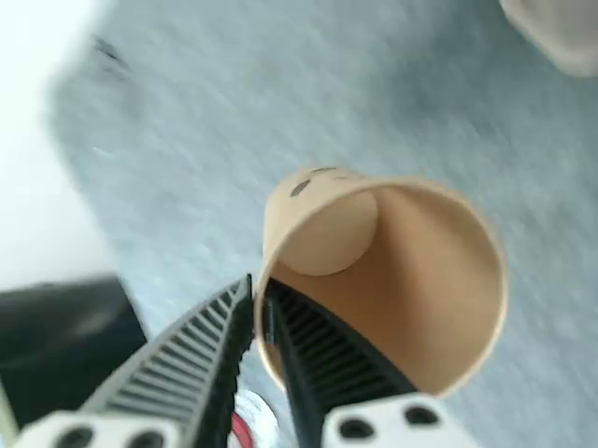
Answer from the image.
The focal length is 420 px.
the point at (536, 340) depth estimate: 27.2 centimeters.
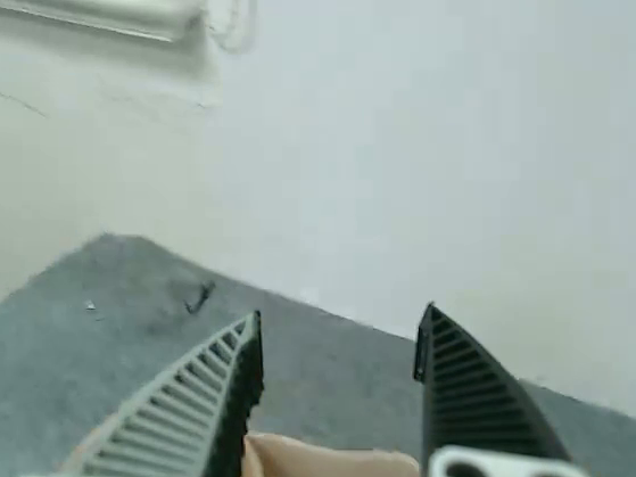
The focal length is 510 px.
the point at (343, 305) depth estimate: 54.0 centimeters.
